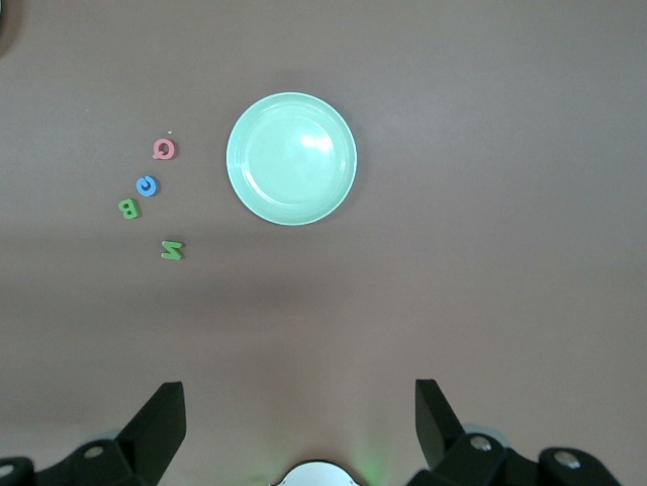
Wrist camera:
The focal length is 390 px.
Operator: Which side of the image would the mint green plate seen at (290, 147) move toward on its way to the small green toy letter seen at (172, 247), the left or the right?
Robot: left
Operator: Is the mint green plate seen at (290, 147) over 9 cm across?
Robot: yes
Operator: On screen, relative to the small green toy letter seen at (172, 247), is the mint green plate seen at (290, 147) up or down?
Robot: up
